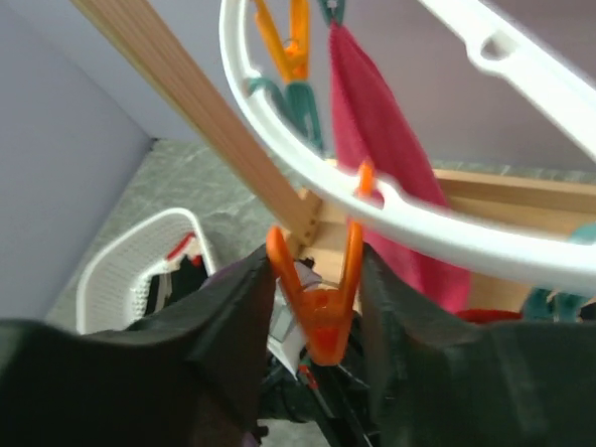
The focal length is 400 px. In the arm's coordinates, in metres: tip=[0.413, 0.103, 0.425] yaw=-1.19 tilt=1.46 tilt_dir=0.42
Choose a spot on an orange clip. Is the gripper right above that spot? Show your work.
Orange clip: at (322, 316)
Where the gripper would land: (446, 394)
Error right in the image ≈ 0.002 m
Error up in the image ≈ -0.024 m (measured parallel to the ground, though from here the point appears above the landing spot)
Image right, in the arm's axes = (cos(yaw), sin(yaw)) = (cos(-1.19), sin(-1.19)) = (0.372, -0.928)
Image up, in the arm's axes = (-sin(yaw), cos(yaw)) = (0.928, 0.372)
Move = error right × image right + error up × image up = 0.002 × (0.372, -0.928) + (-0.024) × (0.928, 0.372) = (-0.022, -0.011) m
New position = tip + move = (0.413, 0.103) + (-0.022, -0.011) = (0.391, 0.092) m
Length of the move = √((-0.022)² + (-0.011)²) = 0.025 m
Lined up (within 0.02 m)? 0.025 ≥ 0.02, so no
